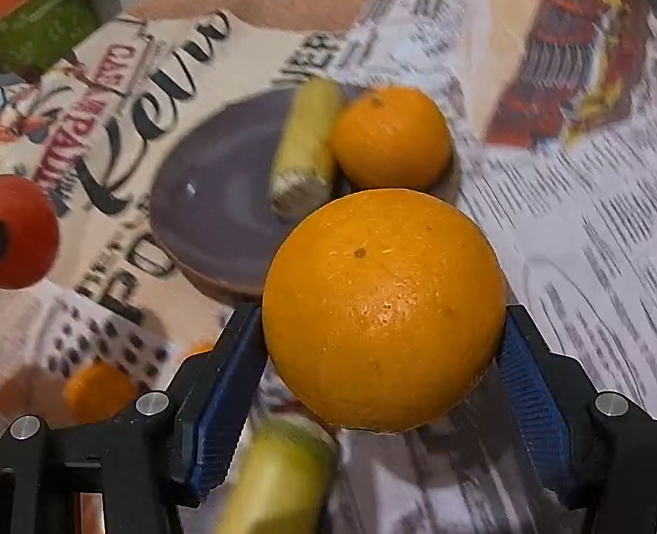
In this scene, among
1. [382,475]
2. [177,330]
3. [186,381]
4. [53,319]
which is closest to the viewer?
[186,381]

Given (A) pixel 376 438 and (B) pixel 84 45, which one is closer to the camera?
(A) pixel 376 438

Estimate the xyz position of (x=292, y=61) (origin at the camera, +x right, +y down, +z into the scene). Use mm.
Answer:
(-36, -189, 397)

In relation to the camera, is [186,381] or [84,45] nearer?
[186,381]

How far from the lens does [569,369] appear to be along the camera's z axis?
84 mm

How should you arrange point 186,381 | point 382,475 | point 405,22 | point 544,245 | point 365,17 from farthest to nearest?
point 365,17, point 405,22, point 544,245, point 382,475, point 186,381

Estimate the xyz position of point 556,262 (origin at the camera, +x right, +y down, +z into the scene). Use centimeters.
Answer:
(11.5, 0.0, 21.3)

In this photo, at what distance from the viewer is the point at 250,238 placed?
26.4cm

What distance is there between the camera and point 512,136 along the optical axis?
0.272 metres

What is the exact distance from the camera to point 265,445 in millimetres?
172

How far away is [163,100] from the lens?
384 mm

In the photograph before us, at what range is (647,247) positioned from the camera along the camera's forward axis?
0.662ft

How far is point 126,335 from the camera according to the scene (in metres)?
0.244

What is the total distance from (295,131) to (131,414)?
8.74 inches

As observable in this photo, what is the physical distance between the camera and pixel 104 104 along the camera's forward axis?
1.348 ft

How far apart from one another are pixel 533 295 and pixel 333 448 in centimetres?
11.8

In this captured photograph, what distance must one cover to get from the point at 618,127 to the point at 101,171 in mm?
397

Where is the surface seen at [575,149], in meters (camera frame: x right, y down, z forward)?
(0.156, -0.071, 0.253)

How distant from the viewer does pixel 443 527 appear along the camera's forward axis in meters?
0.161

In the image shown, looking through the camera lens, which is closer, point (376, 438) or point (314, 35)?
point (376, 438)

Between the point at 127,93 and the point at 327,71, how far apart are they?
0.218 m

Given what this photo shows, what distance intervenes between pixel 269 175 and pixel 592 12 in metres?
0.331

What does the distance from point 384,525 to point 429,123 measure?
0.199 meters
